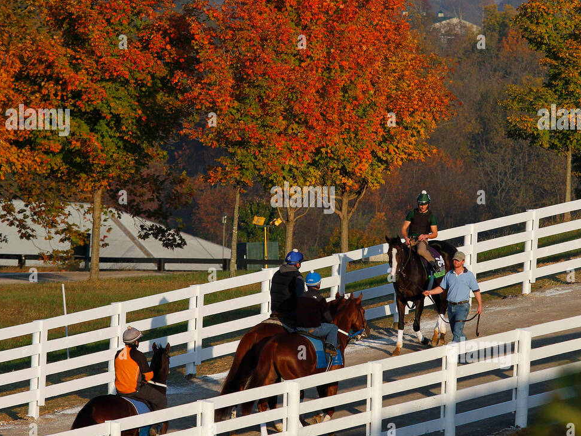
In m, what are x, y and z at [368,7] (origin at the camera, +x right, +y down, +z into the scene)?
(2.58, -6.93, 30.51)

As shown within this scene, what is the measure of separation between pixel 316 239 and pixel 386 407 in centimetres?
6652

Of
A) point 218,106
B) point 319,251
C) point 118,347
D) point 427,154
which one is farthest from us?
point 319,251

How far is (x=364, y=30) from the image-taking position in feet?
96.9

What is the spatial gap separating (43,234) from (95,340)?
42.3 m

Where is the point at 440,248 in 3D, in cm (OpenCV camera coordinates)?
(259, 53, 1588)

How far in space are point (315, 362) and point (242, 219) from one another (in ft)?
175

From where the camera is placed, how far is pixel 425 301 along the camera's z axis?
1939cm

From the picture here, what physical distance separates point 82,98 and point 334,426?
69.3ft

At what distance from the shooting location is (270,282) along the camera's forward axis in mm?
17091

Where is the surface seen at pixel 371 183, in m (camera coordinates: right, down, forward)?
(2.85, -1.21, 32.51)

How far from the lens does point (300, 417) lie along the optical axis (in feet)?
40.4

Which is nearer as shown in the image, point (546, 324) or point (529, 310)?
point (546, 324)

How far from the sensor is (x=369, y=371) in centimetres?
1045

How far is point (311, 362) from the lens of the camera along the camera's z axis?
37.5ft

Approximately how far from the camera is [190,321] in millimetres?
16166

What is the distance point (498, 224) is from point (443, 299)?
3.74m

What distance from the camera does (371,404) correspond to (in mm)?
10635

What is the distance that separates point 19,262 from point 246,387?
1227 inches

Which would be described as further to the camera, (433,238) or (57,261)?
(57,261)

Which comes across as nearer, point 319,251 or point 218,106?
point 218,106

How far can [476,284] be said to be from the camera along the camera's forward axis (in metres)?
14.1

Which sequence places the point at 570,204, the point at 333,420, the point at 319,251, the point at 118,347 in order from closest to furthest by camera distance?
the point at 333,420 → the point at 118,347 → the point at 570,204 → the point at 319,251
